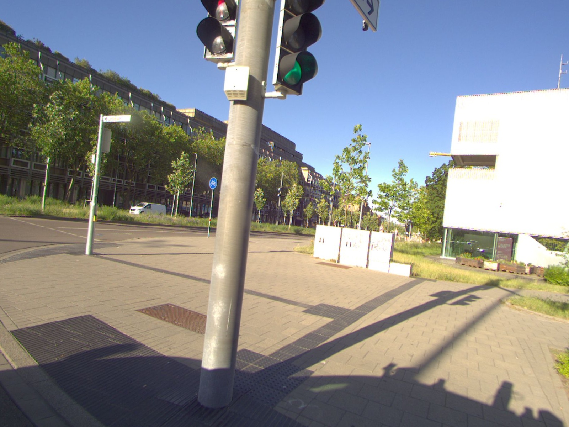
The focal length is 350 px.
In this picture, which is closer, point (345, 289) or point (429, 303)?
point (429, 303)

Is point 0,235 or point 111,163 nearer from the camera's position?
point 0,235

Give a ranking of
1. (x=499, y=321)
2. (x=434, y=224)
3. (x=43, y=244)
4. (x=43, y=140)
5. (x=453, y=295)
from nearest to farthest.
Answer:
(x=499, y=321) → (x=453, y=295) → (x=43, y=244) → (x=43, y=140) → (x=434, y=224)

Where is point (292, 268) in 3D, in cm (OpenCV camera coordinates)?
(26, 166, 1104)

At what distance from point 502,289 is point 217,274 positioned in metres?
10.6

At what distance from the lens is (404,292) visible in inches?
349

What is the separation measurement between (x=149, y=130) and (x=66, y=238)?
145ft

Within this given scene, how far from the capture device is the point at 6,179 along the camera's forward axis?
52.7 m

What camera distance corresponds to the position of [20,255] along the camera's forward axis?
806 cm

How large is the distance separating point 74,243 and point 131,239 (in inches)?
134

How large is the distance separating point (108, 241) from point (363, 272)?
956 cm

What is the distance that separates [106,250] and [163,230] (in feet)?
36.1

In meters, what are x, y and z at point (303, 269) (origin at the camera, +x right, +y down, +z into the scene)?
(0.59, 1.69, 10.94)

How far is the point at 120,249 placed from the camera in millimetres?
11018

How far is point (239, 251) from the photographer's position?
2.71 metres

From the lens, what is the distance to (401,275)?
42.1 ft

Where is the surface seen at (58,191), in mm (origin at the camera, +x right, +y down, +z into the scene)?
(-38090, -3583, 59724)

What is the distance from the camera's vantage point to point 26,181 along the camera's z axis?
2010 inches

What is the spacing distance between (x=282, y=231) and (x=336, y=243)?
93.5 ft

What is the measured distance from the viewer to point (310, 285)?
8218 millimetres

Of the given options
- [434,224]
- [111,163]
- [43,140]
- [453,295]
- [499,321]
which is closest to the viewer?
[499,321]

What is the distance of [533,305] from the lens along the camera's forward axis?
817 cm

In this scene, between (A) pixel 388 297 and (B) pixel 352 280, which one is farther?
(B) pixel 352 280
